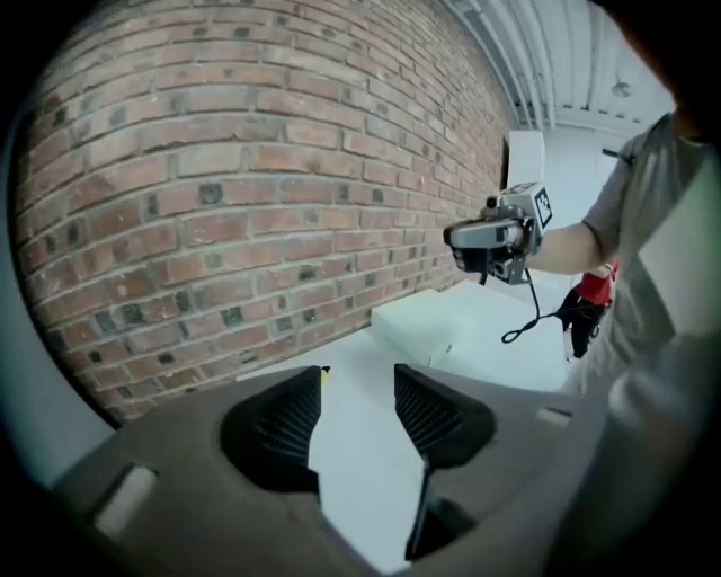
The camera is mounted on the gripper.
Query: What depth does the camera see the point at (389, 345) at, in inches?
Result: 19.0
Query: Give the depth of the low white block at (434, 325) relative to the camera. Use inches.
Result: 19.0
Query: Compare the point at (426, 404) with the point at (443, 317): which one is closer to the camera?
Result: point at (426, 404)
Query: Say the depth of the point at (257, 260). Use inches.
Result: 11.8
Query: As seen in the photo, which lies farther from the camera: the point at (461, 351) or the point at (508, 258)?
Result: point at (461, 351)
